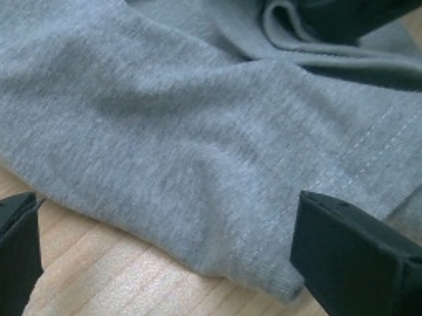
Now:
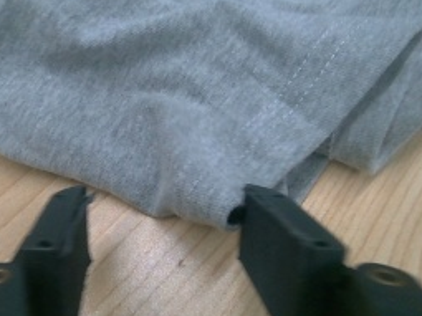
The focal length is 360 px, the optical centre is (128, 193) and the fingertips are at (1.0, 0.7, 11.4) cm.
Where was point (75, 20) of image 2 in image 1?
[132, 67]
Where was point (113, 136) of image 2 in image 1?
[161, 187]
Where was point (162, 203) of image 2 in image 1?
[213, 264]
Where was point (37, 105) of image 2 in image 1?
[87, 149]
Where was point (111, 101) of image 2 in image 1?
[160, 149]
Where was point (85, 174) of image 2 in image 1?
[132, 225]
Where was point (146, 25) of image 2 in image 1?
[205, 78]
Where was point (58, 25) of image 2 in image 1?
[116, 71]
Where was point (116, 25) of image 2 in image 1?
[172, 74]
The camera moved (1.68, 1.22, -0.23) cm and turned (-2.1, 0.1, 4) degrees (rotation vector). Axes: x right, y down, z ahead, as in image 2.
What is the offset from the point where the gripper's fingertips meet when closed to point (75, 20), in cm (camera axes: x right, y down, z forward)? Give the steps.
Same point in image 1: (132, 67)
Lens distortion: small
Without the rotation = (132, 67) rotated by (2.1, -0.1, -4) degrees = (122, 52)
Disparity in x = 122 - 75 = 47 px
Pixels from centre = 122 - 128 = -6 px
Depth = (focal length · move right - pixels from centre · move ahead) / disparity = (360 · 1.68 - (-6) · (-0.23)) / 47 = (604.8 - 1.38) / 47 = 603.42 / 47 = 12.8 cm
Right of the camera = (x - centre x) · depth / focal length = (75 - 128) · 12.8 / 360 = -1.9 cm
Down from the camera = (y - centre y) · depth / focal length = (20 - 193) · 12.8 / 360 = -6.2 cm
Offset = (right, down, depth) - fingertips = (-1.9, -6.2, 12.8) - (1.0, 0.7, 11.4) = (-2.9, -6.9, 1.4) cm
Between the fingers? no
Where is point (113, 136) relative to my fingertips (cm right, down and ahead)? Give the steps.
Same point in image 1: (161, 187)
Lens distortion: small
Without the rotation = (161, 187) rotated by (2.1, -0.1, -4) degrees = (159, 172)
Disparity in x = 159 - 113 = 46 px
Pixels from centre = 159 - 128 = 31 px
Depth = (focal length · move right - pixels from centre · move ahead) / disparity = (360 · 1.68 - 31 · (-0.23)) / 46 = (604.8 - (-7.13)) / 46 = 611.93 / 46 = 13.3 cm
Right of the camera = (x - centre x) · depth / focal length = (113 - 128) · 13.3 / 360 = -0.6 cm
Down from the camera = (y - centre y) · depth / focal length = (136 - 193) · 13.3 / 360 = -2.1 cm
Offset = (right, down, depth) - fingertips = (-0.6, -2.1, 13.3) - (1.0, 0.7, 11.4) = (-1.6, -2.8, 1.9) cm
Between the fingers? no
